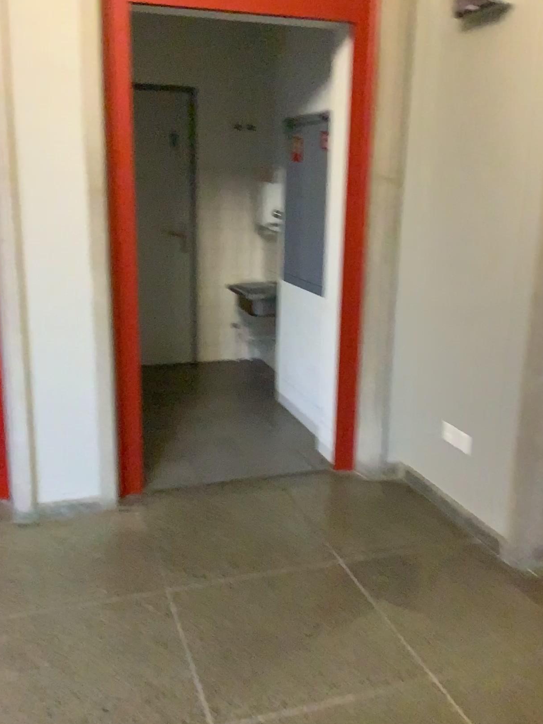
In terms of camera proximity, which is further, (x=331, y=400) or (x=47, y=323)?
(x=331, y=400)

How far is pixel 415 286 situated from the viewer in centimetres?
332

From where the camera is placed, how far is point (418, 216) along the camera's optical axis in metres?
3.24

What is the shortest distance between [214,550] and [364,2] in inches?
93.7

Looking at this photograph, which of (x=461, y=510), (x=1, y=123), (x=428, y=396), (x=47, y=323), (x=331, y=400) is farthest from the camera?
(x=331, y=400)

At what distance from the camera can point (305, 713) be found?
197 centimetres

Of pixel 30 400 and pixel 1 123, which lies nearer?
pixel 1 123

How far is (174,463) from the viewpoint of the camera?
365 centimetres

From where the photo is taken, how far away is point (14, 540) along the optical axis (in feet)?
9.34

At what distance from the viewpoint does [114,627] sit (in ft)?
7.63

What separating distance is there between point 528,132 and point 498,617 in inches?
66.6

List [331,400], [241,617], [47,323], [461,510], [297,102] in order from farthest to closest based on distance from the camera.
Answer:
[297,102] → [331,400] → [461,510] → [47,323] → [241,617]

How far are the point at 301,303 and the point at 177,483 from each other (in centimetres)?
138

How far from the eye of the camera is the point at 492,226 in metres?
2.80

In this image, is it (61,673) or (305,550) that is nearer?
(61,673)

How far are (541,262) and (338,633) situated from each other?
1.43 metres

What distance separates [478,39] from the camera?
280 cm

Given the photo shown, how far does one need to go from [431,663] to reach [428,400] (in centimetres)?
139

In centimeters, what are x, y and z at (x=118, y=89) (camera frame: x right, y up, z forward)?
(-61, 109, 282)

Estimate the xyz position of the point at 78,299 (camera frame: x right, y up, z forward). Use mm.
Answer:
(-789, 253, 2901)

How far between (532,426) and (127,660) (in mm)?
1596

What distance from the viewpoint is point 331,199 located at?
3.54 meters

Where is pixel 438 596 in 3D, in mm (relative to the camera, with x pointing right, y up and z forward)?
(593, -834, 2539)
